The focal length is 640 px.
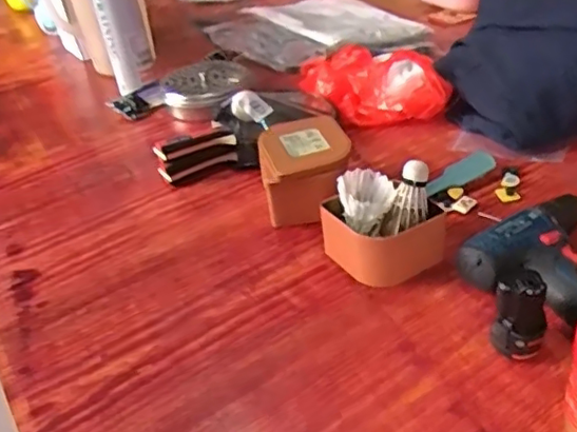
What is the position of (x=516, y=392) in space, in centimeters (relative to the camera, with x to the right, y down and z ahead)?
(19.3, 15.0, 52.0)

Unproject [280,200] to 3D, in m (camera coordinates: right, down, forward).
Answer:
(-0.008, -0.016, 0.734)

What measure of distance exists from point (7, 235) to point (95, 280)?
162mm

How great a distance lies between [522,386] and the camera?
1.717ft

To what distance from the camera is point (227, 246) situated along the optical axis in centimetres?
73.2

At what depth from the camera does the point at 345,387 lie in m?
0.55

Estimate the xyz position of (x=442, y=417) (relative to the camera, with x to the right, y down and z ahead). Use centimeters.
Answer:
(12.7, 16.7, 51.1)

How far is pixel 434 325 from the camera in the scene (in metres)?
0.60

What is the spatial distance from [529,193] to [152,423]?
500 millimetres

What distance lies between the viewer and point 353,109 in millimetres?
937

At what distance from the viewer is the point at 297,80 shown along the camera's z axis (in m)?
1.04

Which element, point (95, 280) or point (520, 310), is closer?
point (520, 310)

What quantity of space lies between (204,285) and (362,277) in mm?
168

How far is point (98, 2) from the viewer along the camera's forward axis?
3.406 ft

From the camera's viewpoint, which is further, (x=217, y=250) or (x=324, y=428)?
(x=217, y=250)

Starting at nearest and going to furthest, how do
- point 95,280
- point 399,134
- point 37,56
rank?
point 95,280, point 399,134, point 37,56

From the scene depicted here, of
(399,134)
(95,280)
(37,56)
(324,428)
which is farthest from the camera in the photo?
(37,56)

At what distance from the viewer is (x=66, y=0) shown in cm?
115.0

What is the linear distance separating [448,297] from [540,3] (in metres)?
0.48

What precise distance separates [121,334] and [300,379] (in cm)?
19.4

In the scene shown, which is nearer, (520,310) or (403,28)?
(520,310)

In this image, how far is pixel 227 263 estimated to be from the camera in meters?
0.71

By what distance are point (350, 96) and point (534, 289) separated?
0.50 m
